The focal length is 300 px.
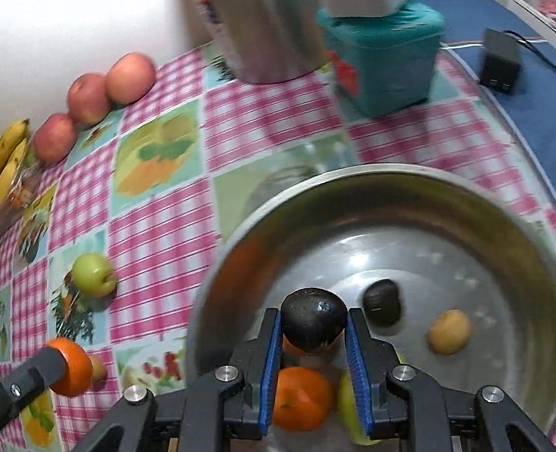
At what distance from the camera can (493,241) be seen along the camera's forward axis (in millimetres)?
148

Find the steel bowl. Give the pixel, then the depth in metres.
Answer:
[530, 237], 0.127 metres

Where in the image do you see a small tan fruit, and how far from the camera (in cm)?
(448, 331), 13.5 cm

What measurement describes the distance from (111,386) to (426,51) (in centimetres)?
36.3

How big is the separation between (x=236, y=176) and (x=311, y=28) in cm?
15.8

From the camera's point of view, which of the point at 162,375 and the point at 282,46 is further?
the point at 282,46

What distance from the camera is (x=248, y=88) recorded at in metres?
0.289

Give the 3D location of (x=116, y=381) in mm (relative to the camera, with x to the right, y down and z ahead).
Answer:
(-141, 127, 202)

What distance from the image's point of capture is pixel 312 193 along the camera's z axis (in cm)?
18.2

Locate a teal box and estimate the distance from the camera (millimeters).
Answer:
(383, 56), 167 millimeters

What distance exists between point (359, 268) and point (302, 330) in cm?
9.3

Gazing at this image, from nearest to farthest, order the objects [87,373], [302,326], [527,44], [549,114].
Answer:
[302,326]
[87,373]
[549,114]
[527,44]

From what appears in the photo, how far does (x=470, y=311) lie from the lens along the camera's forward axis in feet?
0.494

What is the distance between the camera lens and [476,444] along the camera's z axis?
4.6 cm

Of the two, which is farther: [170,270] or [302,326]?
[170,270]

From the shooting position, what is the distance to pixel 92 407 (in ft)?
0.650

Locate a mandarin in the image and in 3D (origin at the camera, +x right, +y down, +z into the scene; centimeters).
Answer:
[301, 398], at (1.0, 8.8, 13.4)

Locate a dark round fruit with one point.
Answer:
[312,318]

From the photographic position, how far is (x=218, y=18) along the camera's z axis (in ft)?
0.716

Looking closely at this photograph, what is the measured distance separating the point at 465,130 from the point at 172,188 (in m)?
0.256

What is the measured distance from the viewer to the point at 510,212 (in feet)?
0.446

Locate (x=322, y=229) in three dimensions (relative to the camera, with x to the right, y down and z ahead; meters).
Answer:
(0.029, 0.002, 0.193)
